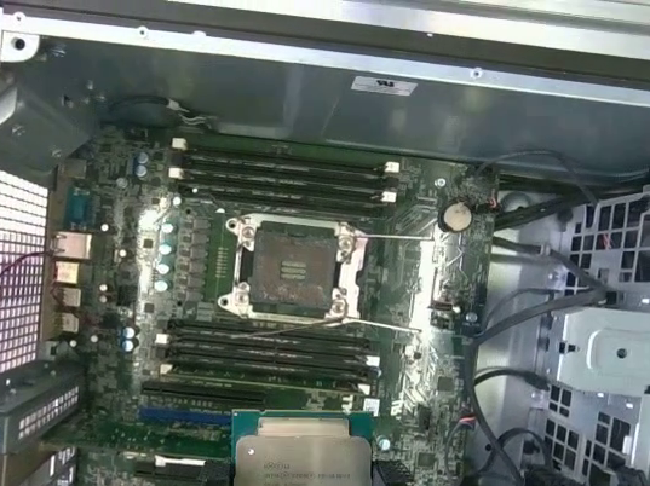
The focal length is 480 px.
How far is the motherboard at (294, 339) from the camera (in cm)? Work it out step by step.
Actual size ≈ 28.6 cm
Endpoints: (58, 321), (451, 352)
Apparent size = √((451 − 58)² + (352 − 321)²) = 394 px
Depth = focal length × actual size / apparent size = 480 × 28.6 / 394 = 34.8 cm
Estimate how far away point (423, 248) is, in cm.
35.4
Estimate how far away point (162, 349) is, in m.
0.33
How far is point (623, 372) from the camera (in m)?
0.28
